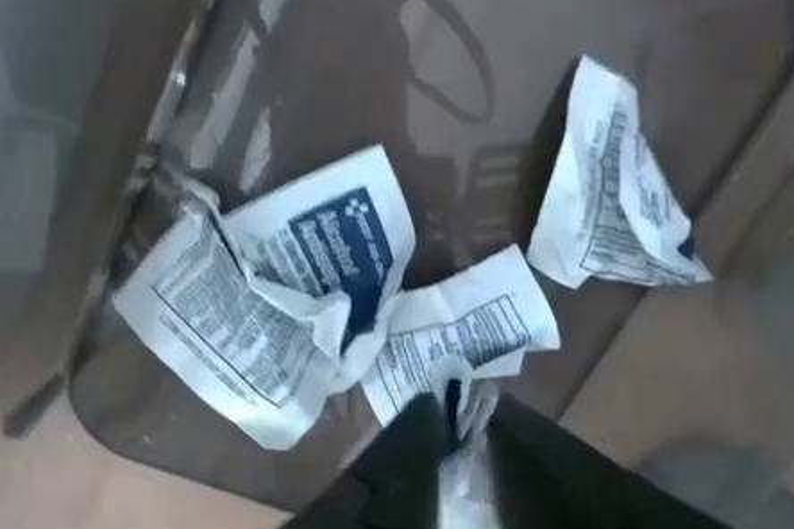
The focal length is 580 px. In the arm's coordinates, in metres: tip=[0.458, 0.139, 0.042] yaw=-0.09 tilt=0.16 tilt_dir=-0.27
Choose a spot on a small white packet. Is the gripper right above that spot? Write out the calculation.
Small white packet: pixel (612, 226)
Spot straight below the gripper: (434, 358)
Gap right in the image ≈ 0.038 m
Gap up in the image ≈ 0.029 m
Image right, in the arm's axes = (cos(yaw), sin(yaw)) = (cos(-0.09), sin(-0.09)) = (0.996, -0.090)
Image up, in the arm's axes = (-sin(yaw), cos(yaw)) = (0.090, 0.996)
Move = gap right * image right + gap up * image up = 0.038 * (0.996, -0.090) + 0.029 * (0.090, 0.996) = (0.040, 0.025) m
Target = tip + move = (0.458, 0.139) + (0.040, 0.025) = (0.498, 0.164) m
Distance to move = sqrt(0.040^2 + 0.025^2) = 0.047 m
Lined up (within 0.02 m)? 0.047 >= 0.02, so no
